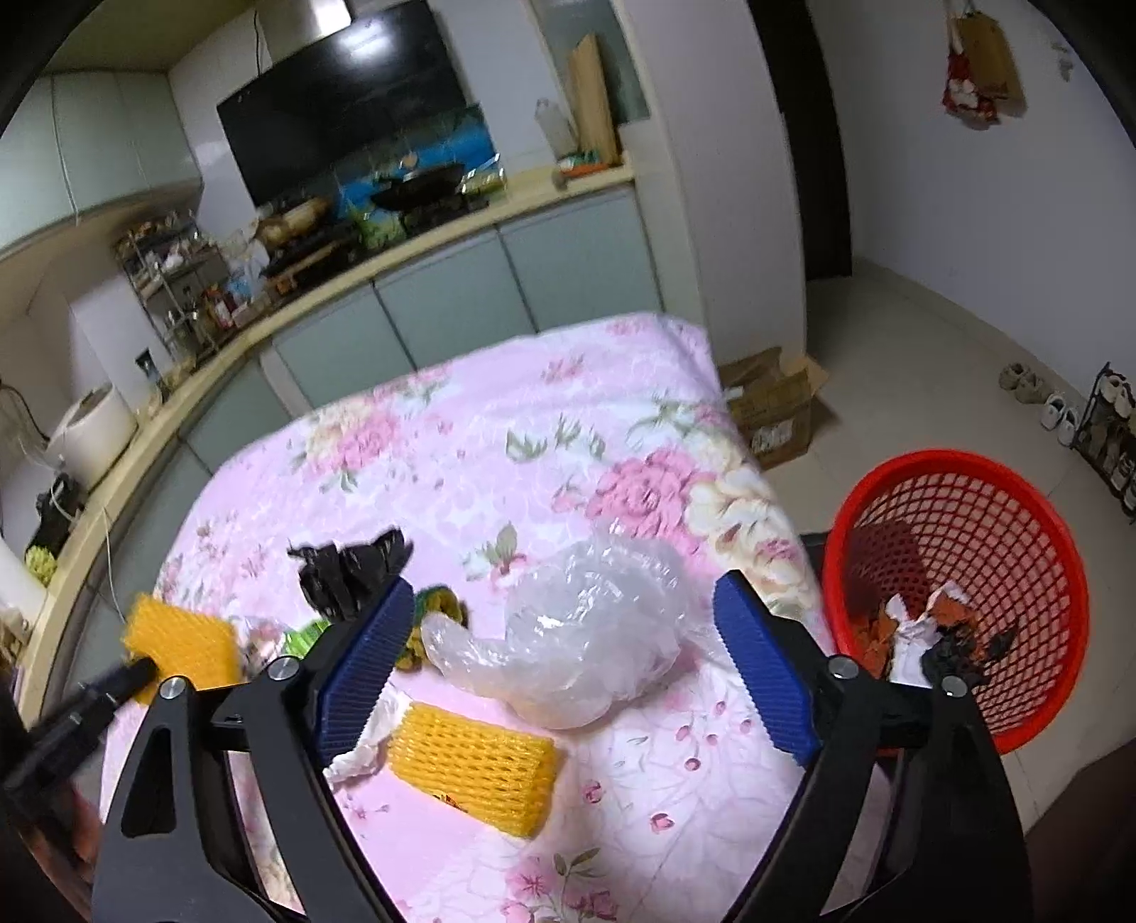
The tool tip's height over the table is 8.4 cm.
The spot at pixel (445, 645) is 5.8 cm above the table.
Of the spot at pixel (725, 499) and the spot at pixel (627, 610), the spot at pixel (725, 499) is lower.
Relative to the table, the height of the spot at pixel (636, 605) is 6.6 cm.
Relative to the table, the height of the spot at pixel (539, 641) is 6.2 cm.
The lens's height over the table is 19.3 cm.
